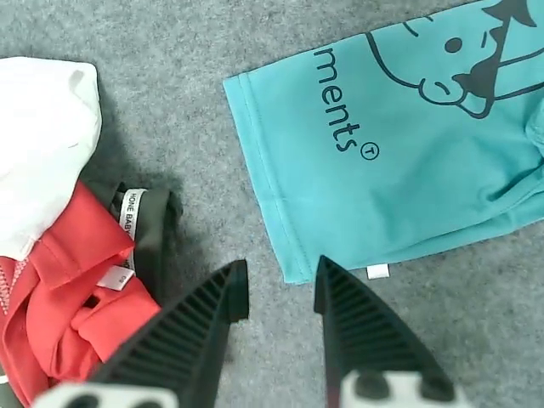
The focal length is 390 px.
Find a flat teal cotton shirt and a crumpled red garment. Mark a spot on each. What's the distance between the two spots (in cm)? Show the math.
Flat teal cotton shirt: pixel (425, 195), depth ~ 23.8 cm
Crumpled red garment: pixel (68, 298), depth ~ 18.5 cm
Offset in the image plane ~ 19.8 cm
Depth offset = 23.8 - 18.5 = 5.3 cm
Total distance = sqrt(offset in the image plane**2 + depth offset**2) = sqrt(19.8**2 + 5.3**2) = 20.5 cm
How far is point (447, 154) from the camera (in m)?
0.234
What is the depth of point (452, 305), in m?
0.254
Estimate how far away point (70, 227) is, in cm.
18.9
